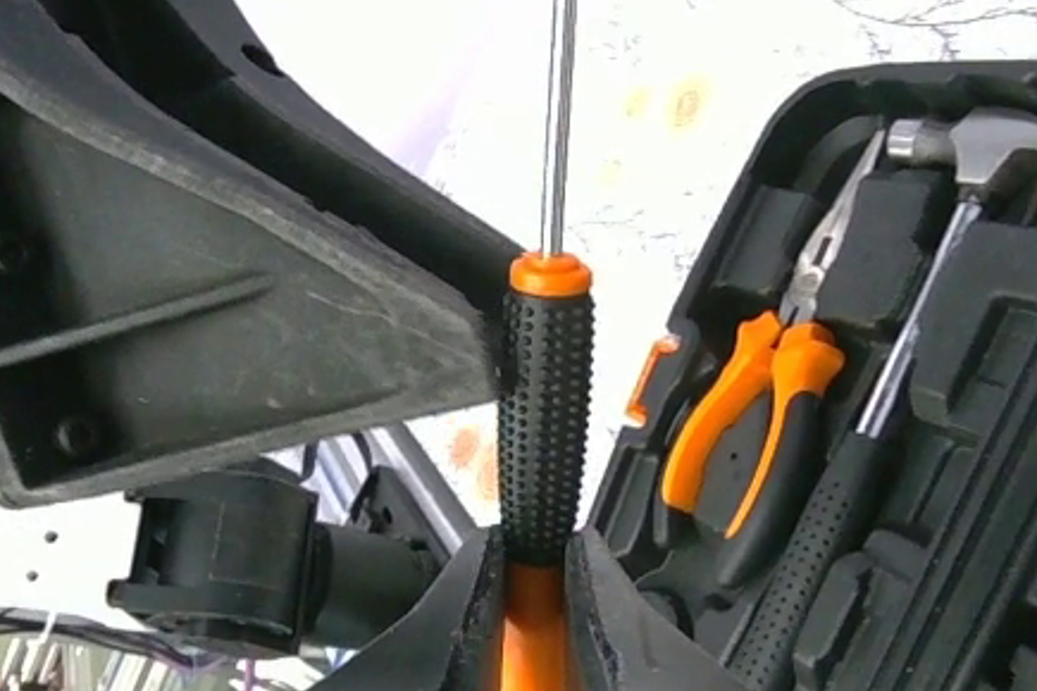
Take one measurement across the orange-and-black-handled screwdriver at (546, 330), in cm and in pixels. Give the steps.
True size ≈ 1.2 cm
Edges: (506, 328), (592, 333)
Apparent size = √((592 − 506)² + (333 − 328)²) = 86 px
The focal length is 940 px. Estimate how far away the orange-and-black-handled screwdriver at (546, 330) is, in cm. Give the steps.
Distance = focal length × true size ÷ apparent size = 940 × 1.2 ÷ 86 = 13.1 cm
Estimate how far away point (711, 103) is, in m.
0.422
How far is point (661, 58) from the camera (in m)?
0.462
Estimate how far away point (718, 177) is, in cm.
40.3
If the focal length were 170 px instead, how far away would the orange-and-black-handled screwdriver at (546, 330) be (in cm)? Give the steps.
Distance = focal length × true size ÷ apparent size = 170 × 1.2 ÷ 86 = 2.4 cm
